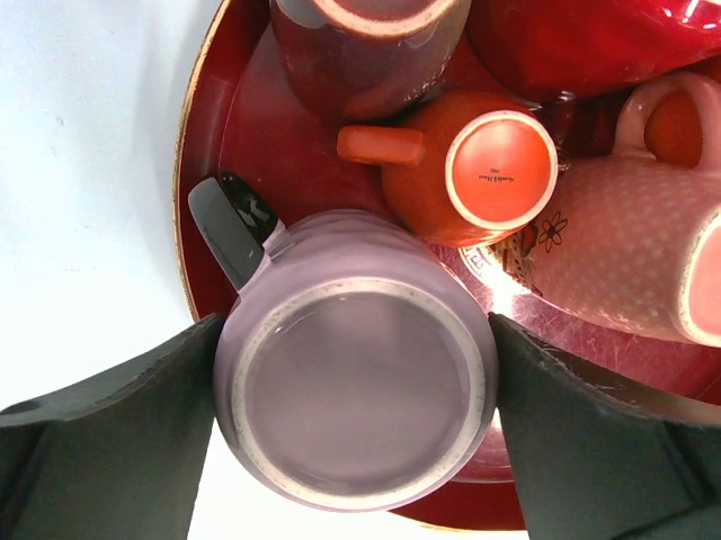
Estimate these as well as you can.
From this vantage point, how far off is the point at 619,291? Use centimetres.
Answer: 13.8
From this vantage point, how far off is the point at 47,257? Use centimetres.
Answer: 19.2
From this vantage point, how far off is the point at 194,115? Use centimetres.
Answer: 16.3
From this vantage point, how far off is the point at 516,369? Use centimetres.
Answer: 11.5
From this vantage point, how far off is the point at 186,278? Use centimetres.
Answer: 17.3
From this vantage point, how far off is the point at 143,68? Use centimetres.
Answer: 18.1
